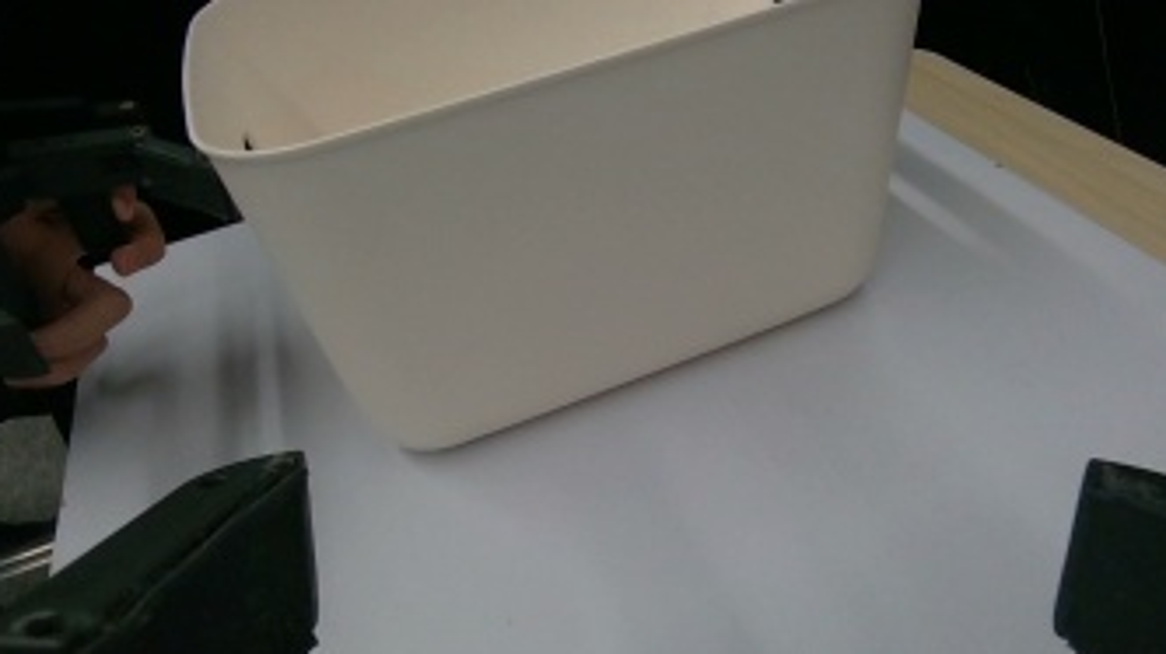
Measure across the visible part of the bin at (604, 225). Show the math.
Actual span: about 24.4 cm
Edges: (250, 225), (880, 225)
Span in the image = 880 - 250 = 630 px
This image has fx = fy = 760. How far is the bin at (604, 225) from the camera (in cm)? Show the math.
Depth = focal length * actual span / span in the image = 760 * 24.4 / 630 = 29.4 cm
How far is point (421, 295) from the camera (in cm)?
26.3
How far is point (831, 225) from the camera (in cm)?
31.3
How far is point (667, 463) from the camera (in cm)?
30.8
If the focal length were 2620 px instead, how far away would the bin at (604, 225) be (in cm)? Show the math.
Depth = focal length * actual span / span in the image = 2620 * 24.4 / 630 = 101.5 cm
